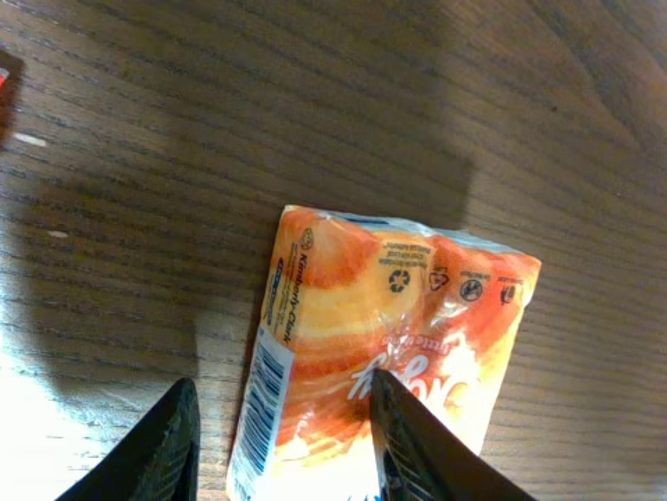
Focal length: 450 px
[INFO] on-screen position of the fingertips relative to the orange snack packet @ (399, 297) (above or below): below
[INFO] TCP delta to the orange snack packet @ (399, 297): 2.5 centimetres to the right / 2.5 centimetres up / 0.6 centimetres forward
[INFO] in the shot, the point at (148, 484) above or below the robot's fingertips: below
